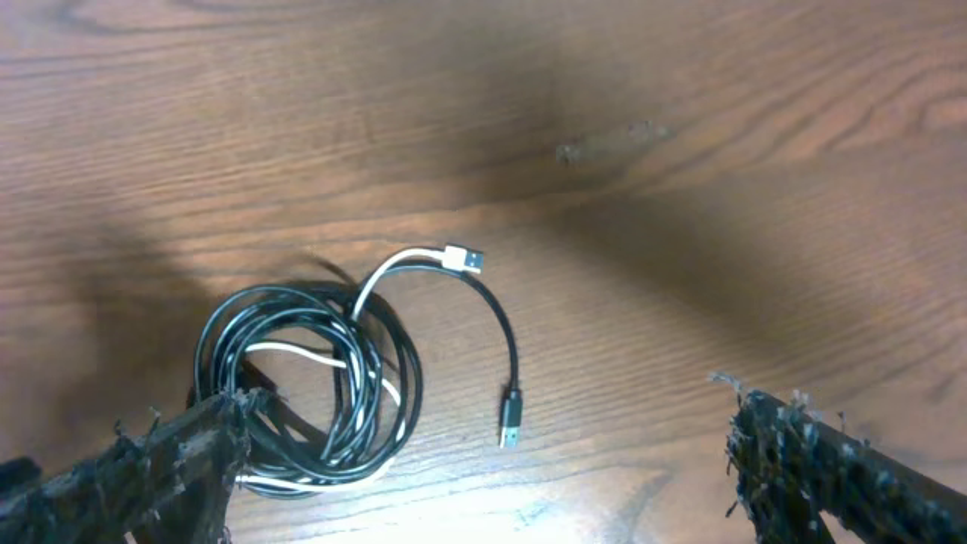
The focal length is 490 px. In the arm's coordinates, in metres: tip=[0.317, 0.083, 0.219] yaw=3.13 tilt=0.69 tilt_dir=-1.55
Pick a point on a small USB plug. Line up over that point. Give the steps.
Small USB plug: at (511, 414)
Spot straight below the gripper: (489, 414)
Error right in the image ~ 0.014 m
Error up in the image ~ 0.000 m
Image right, in the arm's axes = (cos(yaw), sin(yaw)) = (cos(3.13), sin(3.13)) = (-1.000, 0.012)
Image up, in the arm's axes = (-sin(yaw), cos(yaw)) = (-0.012, -1.000)
Move = error right * image right + error up * image up = 0.014 * (-1.000, 0.012) + 0.000 * (-0.012, -1.000) = (-0.014, 0.000) m
New position = tip + move = (0.317, 0.083) + (-0.014, 0.000) = (0.303, 0.083) m
Distance to move = sqrt((-0.014)**2 + 0.000**2) = 0.014 m
Lined up before the move (within 0.02 m)? 0.014 < 0.02, so yes
